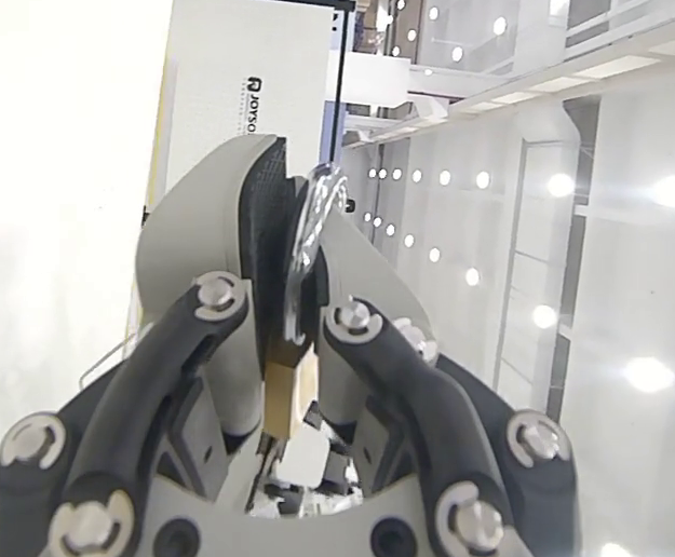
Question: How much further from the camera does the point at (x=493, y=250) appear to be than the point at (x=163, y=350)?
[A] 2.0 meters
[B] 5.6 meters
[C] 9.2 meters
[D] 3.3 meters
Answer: B

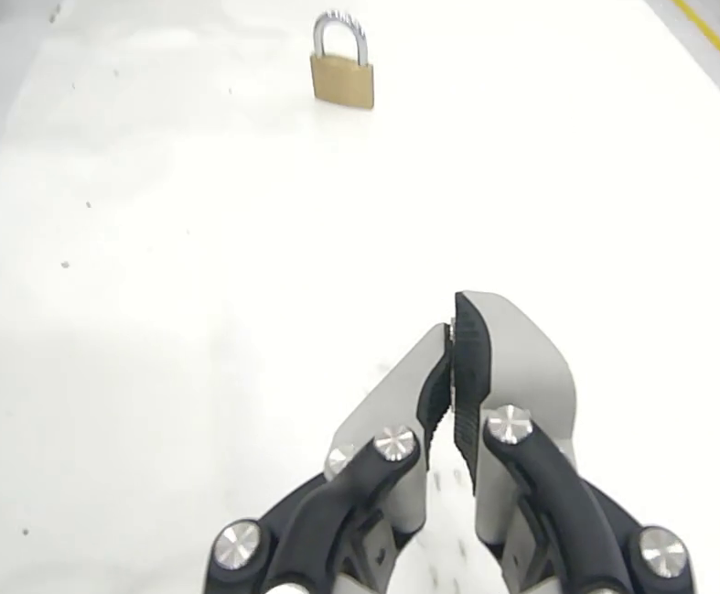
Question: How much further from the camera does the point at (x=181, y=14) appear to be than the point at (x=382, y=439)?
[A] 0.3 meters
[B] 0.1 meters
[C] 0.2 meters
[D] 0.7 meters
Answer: A

